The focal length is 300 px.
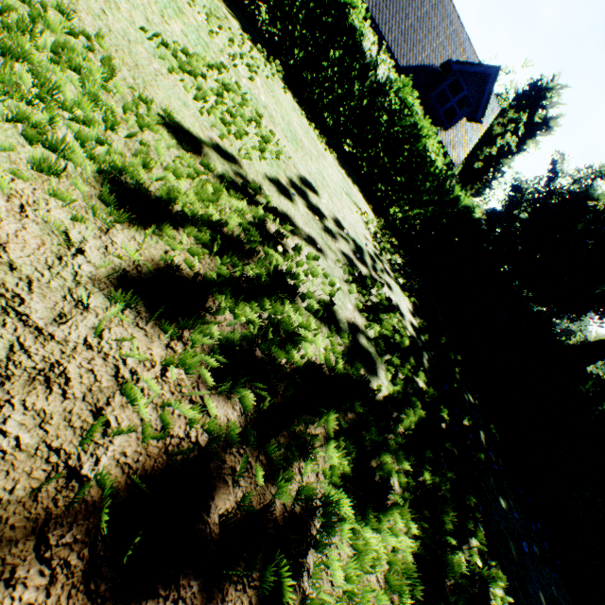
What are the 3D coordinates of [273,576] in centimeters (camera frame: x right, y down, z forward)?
(-11, 106, 117)

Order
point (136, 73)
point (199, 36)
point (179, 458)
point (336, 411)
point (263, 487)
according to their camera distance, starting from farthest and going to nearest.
1. point (199, 36)
2. point (136, 73)
3. point (336, 411)
4. point (263, 487)
5. point (179, 458)

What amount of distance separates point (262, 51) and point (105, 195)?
700 cm

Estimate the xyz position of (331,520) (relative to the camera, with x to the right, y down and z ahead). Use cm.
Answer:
(15, 110, 153)

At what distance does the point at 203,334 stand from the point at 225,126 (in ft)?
9.17

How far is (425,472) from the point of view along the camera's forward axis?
254cm

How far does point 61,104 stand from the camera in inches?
65.1

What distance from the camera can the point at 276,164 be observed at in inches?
156

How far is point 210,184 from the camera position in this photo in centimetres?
237

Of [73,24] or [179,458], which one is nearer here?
[179,458]

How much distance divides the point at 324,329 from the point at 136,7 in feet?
12.5

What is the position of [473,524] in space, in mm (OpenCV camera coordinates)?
(1666, 2164, 2953)

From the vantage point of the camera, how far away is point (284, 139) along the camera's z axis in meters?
4.75

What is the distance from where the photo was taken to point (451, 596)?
2.00m

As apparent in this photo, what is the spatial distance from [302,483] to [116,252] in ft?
4.85

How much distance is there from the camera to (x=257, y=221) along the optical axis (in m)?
2.73

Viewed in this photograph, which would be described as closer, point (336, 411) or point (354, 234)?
point (336, 411)

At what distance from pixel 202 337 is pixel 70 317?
22.3 inches

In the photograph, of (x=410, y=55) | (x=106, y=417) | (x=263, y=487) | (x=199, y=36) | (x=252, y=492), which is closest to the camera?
(x=106, y=417)

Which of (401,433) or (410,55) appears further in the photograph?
(410,55)

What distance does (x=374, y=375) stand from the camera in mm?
2869

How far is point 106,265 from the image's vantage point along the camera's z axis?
138 cm

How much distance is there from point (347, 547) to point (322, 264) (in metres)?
2.44
